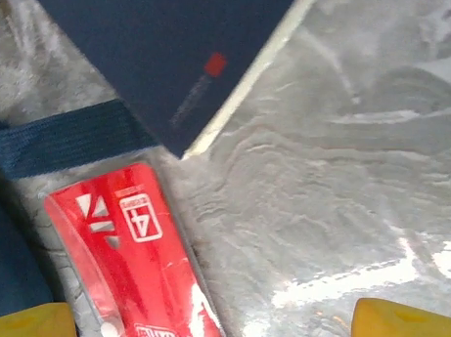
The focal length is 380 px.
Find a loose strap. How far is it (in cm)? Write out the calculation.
Location: (62, 141)
Edges: (62, 113), (72, 167)
Size in pixels = sqrt((72 - 62)**2 + (167 - 113)**2) = 55 px
Real size ~ 2.3 cm
Distance = focal length * real size / size in pixels = 380 * 2.3 / 55 = 15.9 cm
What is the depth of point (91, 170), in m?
0.198
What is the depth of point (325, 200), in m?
0.137
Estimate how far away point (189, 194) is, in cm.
16.9
